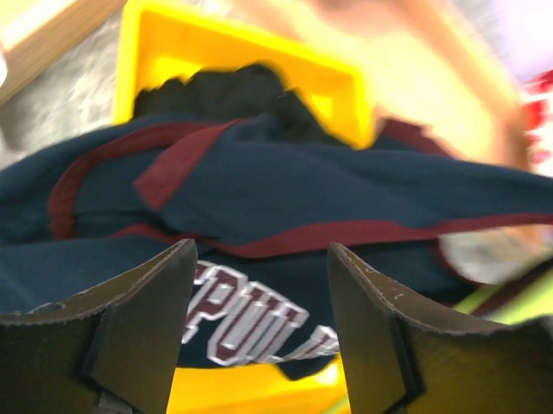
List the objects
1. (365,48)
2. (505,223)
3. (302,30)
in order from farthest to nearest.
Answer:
(365,48), (302,30), (505,223)

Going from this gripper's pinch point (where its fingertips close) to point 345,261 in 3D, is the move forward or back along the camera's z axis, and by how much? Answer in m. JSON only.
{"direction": "back", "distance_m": 0.032}

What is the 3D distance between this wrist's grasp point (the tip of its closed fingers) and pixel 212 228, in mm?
66

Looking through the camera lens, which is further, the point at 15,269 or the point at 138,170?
the point at 138,170

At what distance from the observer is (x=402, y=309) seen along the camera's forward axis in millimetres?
77

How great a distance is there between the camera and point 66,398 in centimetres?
6.4

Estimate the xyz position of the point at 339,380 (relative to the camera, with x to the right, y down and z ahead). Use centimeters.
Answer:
(6.8, 18.3, 35.7)

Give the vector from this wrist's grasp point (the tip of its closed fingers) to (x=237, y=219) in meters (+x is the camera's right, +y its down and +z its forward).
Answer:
(-0.018, -0.011, 0.061)

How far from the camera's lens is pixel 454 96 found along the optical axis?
532mm

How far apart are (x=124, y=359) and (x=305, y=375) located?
28.4 centimetres

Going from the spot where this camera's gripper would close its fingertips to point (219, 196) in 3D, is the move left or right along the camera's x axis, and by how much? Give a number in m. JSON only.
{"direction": "left", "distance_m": 0.029}

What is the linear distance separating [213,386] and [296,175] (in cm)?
21.4

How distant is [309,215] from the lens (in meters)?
0.221

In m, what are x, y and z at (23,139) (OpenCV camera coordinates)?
(-0.205, -0.057, 0.273)

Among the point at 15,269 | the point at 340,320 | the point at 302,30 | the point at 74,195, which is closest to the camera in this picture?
the point at 340,320

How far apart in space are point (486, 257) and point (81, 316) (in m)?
0.575

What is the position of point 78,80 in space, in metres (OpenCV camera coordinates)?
(-0.176, -0.115, 0.299)

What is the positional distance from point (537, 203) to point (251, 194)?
0.216 meters

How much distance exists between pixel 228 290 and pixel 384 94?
37.2 centimetres

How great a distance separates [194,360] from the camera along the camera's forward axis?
0.202m

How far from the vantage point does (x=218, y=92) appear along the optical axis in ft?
1.017

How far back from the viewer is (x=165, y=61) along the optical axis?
33.3 cm

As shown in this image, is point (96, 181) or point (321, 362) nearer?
point (96, 181)

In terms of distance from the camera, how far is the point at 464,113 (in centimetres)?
53.7

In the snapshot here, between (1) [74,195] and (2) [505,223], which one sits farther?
(2) [505,223]

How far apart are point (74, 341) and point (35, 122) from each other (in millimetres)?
290

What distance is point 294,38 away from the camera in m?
0.371
